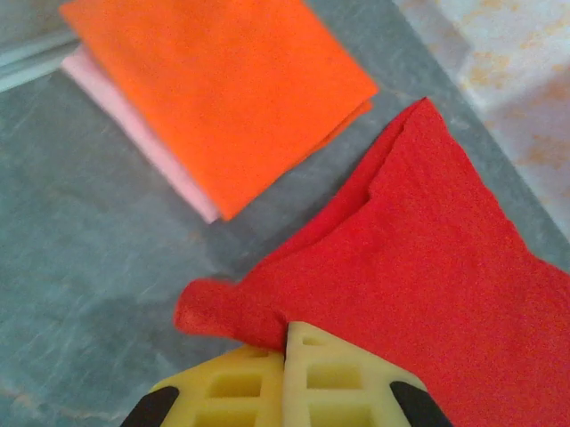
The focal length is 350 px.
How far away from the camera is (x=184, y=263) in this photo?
27.8 centimetres

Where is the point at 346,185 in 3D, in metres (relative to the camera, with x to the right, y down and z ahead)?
(0.066, -0.029, 0.348)

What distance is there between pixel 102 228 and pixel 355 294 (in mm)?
215

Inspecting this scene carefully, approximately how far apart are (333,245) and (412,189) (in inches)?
5.13

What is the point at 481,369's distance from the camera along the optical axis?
1.139 ft

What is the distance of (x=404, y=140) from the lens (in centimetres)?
40.6

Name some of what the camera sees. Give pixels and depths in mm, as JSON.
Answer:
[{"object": "red t-shirt", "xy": [427, 267], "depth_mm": 354}]

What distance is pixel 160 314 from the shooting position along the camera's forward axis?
0.860ft

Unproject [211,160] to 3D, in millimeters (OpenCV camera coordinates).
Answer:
(-52, -40, 263)

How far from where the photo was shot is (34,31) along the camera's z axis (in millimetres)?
285

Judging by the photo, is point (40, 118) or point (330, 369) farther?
point (40, 118)

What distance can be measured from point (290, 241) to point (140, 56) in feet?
0.606

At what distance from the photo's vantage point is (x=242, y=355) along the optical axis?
78 mm

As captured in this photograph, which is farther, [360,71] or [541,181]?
[541,181]

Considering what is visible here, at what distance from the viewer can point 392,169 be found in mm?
381

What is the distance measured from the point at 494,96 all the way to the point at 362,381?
544 millimetres

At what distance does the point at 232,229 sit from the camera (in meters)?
0.303

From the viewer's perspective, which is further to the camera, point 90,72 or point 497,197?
point 497,197
